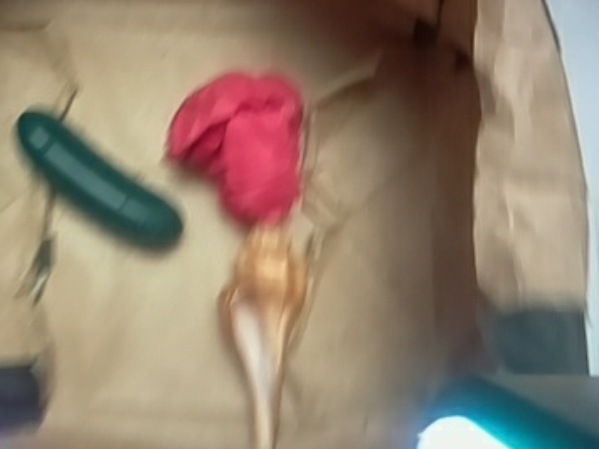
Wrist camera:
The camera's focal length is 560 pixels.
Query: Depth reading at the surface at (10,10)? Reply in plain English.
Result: The depth of the surface at (10,10) is 212 millimetres.
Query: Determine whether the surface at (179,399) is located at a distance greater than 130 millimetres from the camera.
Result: Yes.
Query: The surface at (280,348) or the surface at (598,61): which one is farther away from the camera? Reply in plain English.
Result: Given the surface at (280,348) and the surface at (598,61), the farther one from the lens is the surface at (598,61).
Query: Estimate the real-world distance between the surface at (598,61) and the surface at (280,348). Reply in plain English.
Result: A straight line from the surface at (598,61) to the surface at (280,348) would be 188 millimetres long.
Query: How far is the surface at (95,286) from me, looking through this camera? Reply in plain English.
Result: The surface at (95,286) is at a depth of 206 millimetres.
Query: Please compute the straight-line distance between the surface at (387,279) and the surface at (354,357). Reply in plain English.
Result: The real-world distance between the surface at (387,279) and the surface at (354,357) is approximately 34 millimetres.
